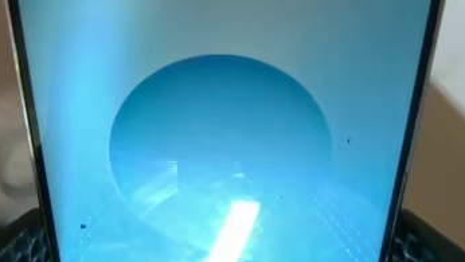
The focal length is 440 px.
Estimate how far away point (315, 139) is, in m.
0.08
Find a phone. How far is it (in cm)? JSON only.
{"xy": [226, 6], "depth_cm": 6.9}
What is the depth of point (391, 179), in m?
0.08
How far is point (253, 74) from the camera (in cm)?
7.3
